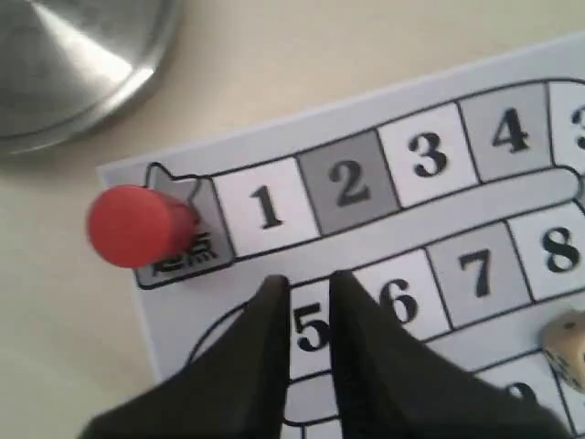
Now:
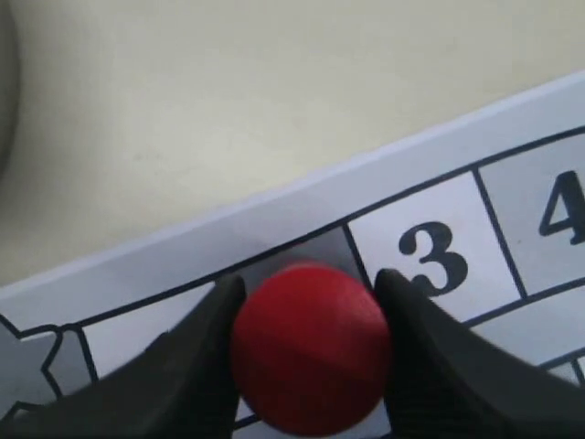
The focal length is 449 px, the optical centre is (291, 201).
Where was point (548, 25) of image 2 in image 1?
[511, 19]
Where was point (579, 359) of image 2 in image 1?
[508, 220]
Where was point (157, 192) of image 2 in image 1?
[263, 100]
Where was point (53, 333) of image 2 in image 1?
[195, 179]
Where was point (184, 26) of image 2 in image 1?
out of view
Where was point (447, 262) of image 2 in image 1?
[436, 157]
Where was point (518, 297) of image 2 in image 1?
[476, 182]
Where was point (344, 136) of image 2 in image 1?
[380, 76]
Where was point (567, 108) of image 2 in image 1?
[516, 71]
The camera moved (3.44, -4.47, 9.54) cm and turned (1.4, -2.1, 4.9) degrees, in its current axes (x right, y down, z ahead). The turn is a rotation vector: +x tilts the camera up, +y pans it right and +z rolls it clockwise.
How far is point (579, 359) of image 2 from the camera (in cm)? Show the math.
Match in image 1: (508, 220)
Lens distortion: small
With the camera's turn undone = (508, 220) rotated by (-1.4, 2.1, -4.9) degrees = (530, 212)
Shift in y = 212 - 359 = -147 px
Pixels from centre = 212 - 201 = 11 px
Depth = (focal length * move down - pixels from centre * move ahead) / shift = (449 * (-4.47) - 11 * 9.54) / (-147) = (-2007.03 - 104.94) / (-147) = -2111.97 / (-147) = 14.4 cm
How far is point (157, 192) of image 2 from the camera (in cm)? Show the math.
Match in image 1: (263, 100)
Lens distortion: small
With the camera's turn undone = (263, 100) rotated by (-1.4, 2.1, -4.9) degrees = (272, 114)
Shift in x = 272 - 157 = 115 px
Pixels from centre = 272 - 291 = -19 px
Depth = (focal length * move right - pixels from centre * move ahead) / shift = (449 * 3.44 - (-19) * 9.54) / 115 = (1544.56 - (-181.26)) / 115 = 1725.82 / 115 = 15.0 cm
